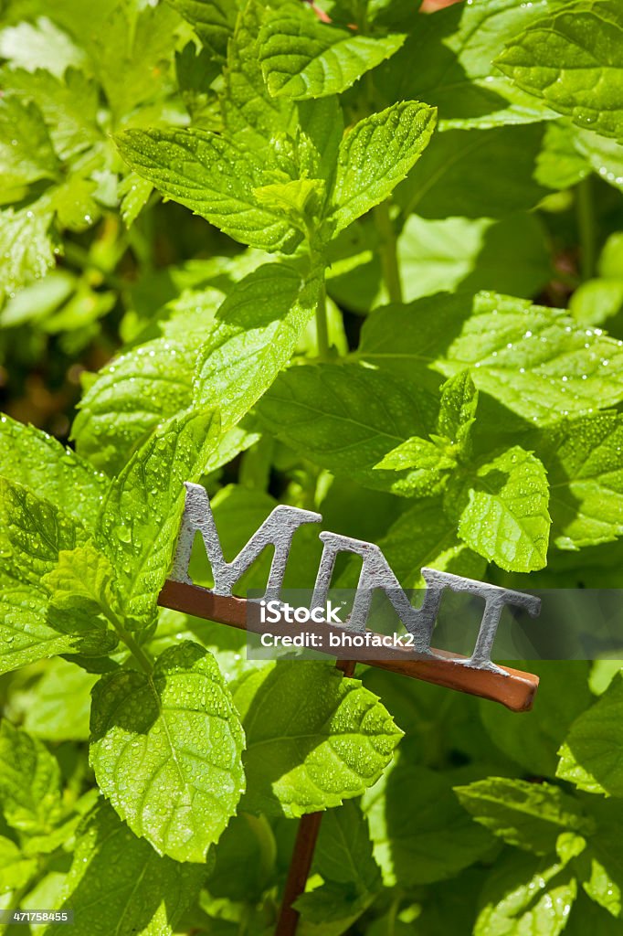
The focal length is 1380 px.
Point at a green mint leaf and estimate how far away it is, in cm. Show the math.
Location: (153, 509)
Edges: (123, 611), (191, 412)
Apparent size = √((191 - 123)² + (611 - 412)²) = 210 px
True size ≈ 4.1 cm
Depth = focal length × true size / apparent size = 1380 × 4.1 / 210 = 26.9 cm
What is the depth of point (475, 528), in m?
0.271
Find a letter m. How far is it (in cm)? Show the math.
Location: (248, 554)
Edges: (179, 541), (317, 522)
Apparent size = √((317 - 179)² + (541 - 522)²) = 139 px
True size ≈ 2.7 cm
Depth = focal length × true size / apparent size = 1380 × 2.7 / 139 = 26.8 cm
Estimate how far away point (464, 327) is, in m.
0.313
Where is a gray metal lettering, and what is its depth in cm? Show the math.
Location: (367, 575)
Edges: (183, 527), (533, 617)
Apparent size = √((533 - 183)² + (617 - 527)²) = 361 px
True size ≈ 7.0 cm
Depth = focal length × true size / apparent size = 1380 × 7.0 / 361 = 26.8 cm
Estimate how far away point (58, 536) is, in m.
0.276
